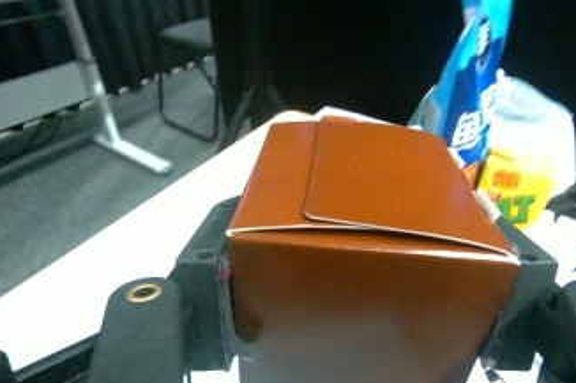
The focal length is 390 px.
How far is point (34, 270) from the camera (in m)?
1.20
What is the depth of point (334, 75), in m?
1.40
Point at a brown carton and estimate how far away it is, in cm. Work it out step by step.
Location: (371, 265)
Endpoints: (230, 270), (516, 270)
Apparent size = 516 − 230 = 286 px
Real size ≈ 5.5 cm
Depth = focal length × real size / apparent size = 390 × 5.5 / 286 = 7.5 cm
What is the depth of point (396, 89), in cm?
128.5
